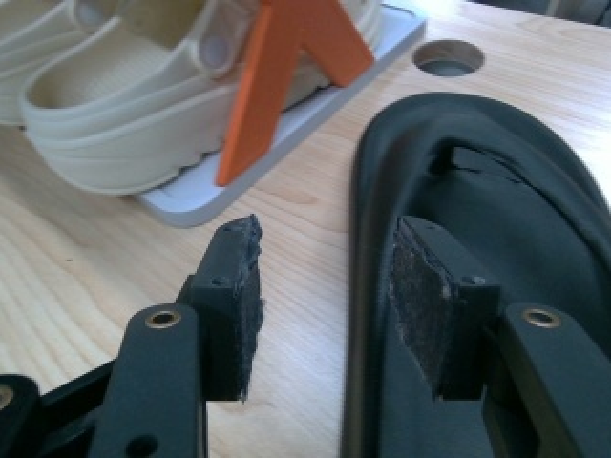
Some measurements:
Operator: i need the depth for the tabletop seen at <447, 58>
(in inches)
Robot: 12.1
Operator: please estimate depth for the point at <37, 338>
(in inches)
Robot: 7.6
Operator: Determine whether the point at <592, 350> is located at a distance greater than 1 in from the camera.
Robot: Yep
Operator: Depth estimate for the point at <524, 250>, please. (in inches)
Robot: 7.5
